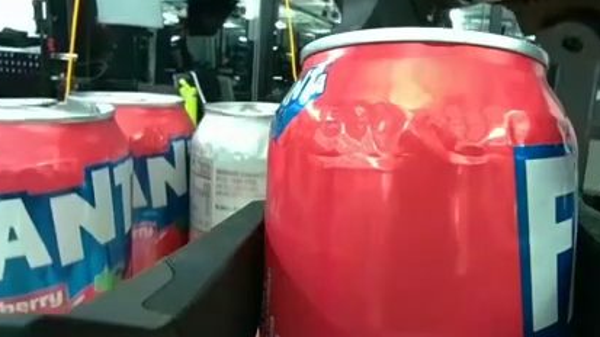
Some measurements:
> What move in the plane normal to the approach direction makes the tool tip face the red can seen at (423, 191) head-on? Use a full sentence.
Depth aside, aligning with the red can seen at (423, 191) needs a move of 1 mm right and 23 mm up.
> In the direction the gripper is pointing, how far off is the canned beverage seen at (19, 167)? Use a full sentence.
Along the tool axis, the canned beverage seen at (19, 167) sits beyond the tool tip by 36 mm.
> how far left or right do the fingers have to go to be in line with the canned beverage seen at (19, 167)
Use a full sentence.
The lateral move that lines the hand up with the canned beverage seen at (19, 167) is 114 mm left.
